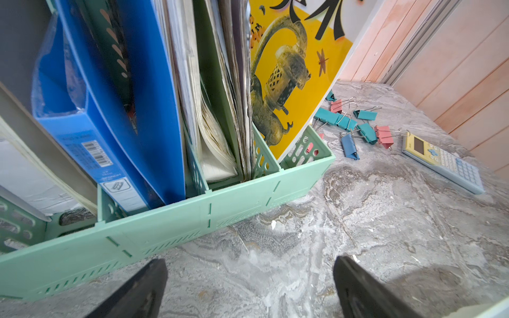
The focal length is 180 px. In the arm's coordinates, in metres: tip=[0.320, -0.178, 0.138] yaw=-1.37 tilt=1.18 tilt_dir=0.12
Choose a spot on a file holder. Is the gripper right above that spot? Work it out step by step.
File holder: at (219, 204)
Spot straight below the gripper: (227, 294)
Offset right in the picture ~ -0.019 m
Offset up in the picture ~ 0.061 m
Picture right, in the arm's axes = (cos(yaw), sin(yaw)) = (cos(-1.37), sin(-1.37)) = (0.199, -0.980)
Picture up, in the arm's axes = (-sin(yaw), cos(yaw)) = (0.980, 0.199)
Move = offset right * picture right + offset up * picture up = -0.019 * (0.199, -0.980) + 0.061 * (0.980, 0.199) = (0.056, 0.031) m
Goal = tip + move = (0.320, -0.178) + (0.056, 0.031) = (0.376, -0.147) m
Distance to move = sqrt(0.056**2 + 0.031**2) = 0.064 m
Lined up (within 0.02 m)? 0.064 >= 0.02, so no
